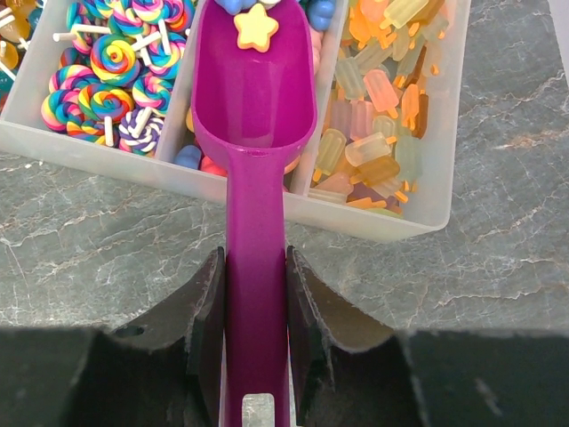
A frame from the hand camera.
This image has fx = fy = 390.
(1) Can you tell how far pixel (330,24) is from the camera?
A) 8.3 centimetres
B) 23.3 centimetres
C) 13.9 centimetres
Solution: B
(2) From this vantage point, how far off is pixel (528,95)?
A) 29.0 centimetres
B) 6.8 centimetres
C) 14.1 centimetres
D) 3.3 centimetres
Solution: A
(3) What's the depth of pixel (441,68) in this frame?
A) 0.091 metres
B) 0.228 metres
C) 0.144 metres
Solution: B
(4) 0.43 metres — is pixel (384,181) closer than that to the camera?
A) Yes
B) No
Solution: A
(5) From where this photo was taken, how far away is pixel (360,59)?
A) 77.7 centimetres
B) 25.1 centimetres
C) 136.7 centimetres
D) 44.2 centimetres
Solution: B
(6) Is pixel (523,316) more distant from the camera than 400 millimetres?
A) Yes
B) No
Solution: B
